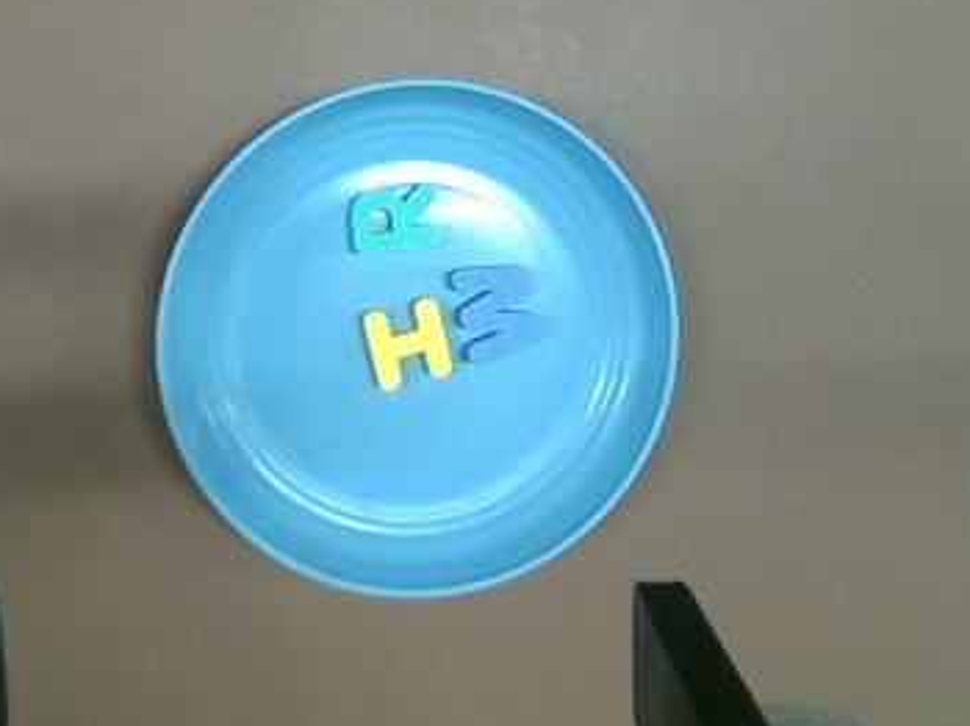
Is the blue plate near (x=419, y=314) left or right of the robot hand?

Right!

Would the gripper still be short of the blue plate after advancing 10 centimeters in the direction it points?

Yes

